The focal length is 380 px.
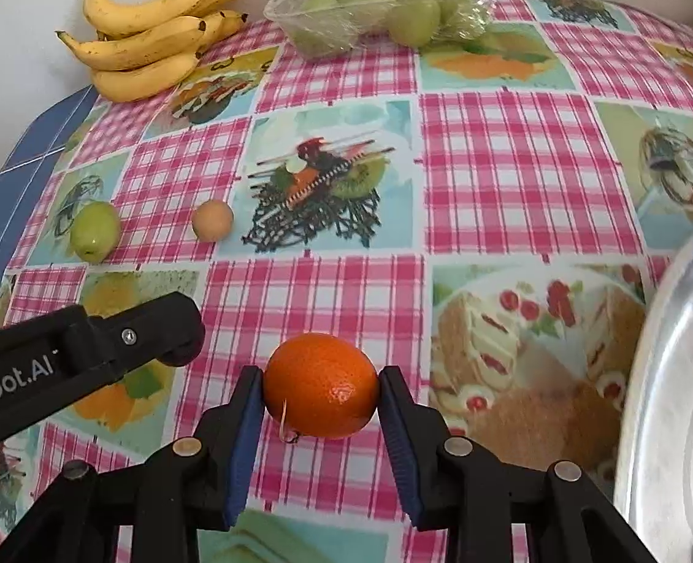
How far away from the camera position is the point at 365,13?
221 mm

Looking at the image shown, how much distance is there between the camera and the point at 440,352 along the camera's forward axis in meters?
0.159

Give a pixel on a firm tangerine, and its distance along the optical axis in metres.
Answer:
(321, 385), 0.103 metres

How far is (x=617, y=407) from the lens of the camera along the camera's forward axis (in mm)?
127

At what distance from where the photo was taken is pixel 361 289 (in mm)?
180

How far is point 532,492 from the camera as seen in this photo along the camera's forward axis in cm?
6.6

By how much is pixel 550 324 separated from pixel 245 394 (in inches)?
5.16

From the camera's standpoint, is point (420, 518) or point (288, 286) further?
point (288, 286)

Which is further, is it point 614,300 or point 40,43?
point 40,43

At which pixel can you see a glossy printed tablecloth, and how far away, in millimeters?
(503, 153), 193 millimeters

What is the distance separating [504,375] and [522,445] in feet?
0.104

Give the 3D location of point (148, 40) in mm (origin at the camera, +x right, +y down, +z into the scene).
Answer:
(-192, -242, 279)

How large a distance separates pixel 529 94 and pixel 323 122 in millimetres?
142

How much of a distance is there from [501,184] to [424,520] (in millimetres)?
172

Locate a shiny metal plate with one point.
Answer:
[687,379]

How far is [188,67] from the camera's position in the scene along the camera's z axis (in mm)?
308

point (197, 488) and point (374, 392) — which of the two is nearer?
point (197, 488)

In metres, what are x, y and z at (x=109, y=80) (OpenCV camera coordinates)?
(-0.264, -0.231, 0.319)

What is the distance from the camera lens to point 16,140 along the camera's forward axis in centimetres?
51.0

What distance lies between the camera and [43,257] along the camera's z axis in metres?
0.262
